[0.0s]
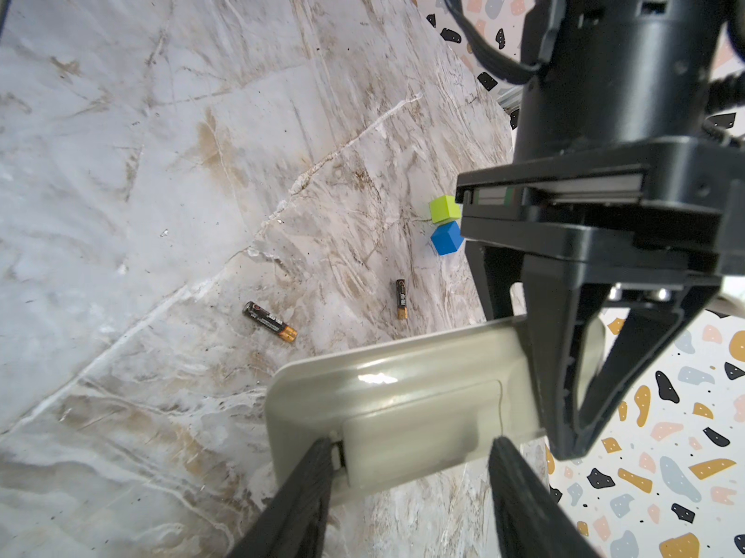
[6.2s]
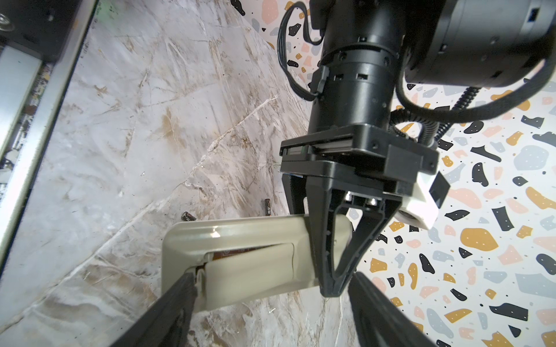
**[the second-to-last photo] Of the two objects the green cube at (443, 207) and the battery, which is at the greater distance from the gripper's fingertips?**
The green cube.

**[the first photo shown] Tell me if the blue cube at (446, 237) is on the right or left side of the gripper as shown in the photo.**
Right.

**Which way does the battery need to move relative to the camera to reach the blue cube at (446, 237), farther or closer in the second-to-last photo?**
Farther.

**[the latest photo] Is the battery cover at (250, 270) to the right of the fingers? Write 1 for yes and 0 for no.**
0

